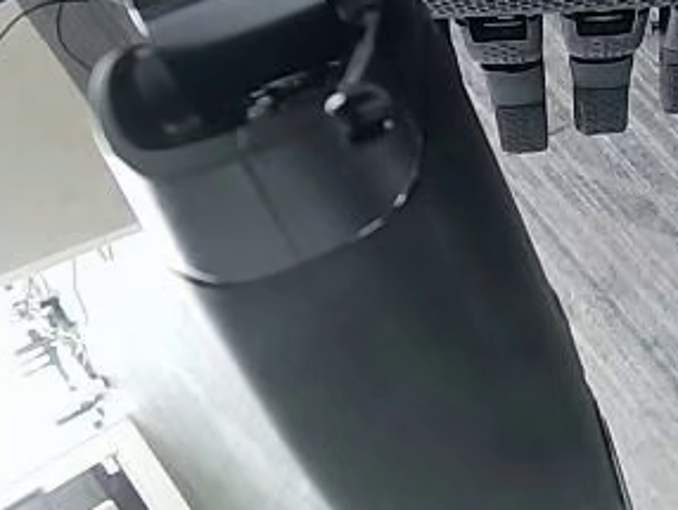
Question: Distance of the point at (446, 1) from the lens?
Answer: Approx. 0.090 m.

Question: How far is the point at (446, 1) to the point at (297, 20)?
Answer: Approx. 0.027 m.

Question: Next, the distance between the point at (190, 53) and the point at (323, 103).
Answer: Approx. 0.015 m.

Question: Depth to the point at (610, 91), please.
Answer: Approx. 0.158 m.

